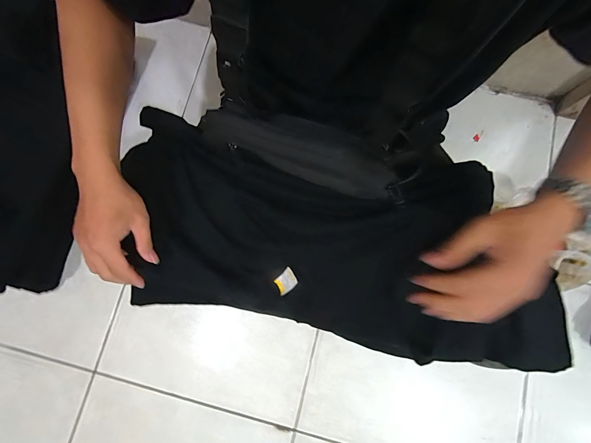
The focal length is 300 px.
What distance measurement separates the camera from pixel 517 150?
2.089ft

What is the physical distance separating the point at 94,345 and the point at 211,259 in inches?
12.38

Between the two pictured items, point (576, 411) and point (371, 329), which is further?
point (576, 411)

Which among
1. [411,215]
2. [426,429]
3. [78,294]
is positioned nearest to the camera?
[411,215]

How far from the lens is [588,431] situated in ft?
1.791

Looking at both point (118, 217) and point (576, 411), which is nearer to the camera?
point (118, 217)

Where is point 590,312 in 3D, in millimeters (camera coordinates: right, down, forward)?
(570, 176, 579)

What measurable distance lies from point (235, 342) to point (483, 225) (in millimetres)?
475

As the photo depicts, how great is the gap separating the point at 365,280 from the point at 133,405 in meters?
0.488

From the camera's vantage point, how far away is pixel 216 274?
0.515m

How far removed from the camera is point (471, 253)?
0.992 feet

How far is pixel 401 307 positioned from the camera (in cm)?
42.1

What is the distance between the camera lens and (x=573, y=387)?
563mm

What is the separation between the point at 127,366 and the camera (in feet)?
1.864

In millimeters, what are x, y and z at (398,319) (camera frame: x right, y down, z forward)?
(145, 137, 421)

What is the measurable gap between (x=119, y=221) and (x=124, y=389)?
1.260 feet

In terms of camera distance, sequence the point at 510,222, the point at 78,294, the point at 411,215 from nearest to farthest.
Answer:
the point at 510,222 → the point at 411,215 → the point at 78,294

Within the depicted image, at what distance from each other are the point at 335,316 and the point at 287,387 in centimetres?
20.2

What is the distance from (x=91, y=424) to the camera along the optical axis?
55.1 cm

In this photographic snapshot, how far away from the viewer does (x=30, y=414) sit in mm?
558

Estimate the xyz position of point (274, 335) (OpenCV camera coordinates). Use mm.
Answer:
(-41, 223, 588)

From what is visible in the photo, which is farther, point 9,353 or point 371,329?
point 9,353

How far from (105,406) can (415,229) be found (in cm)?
63.4
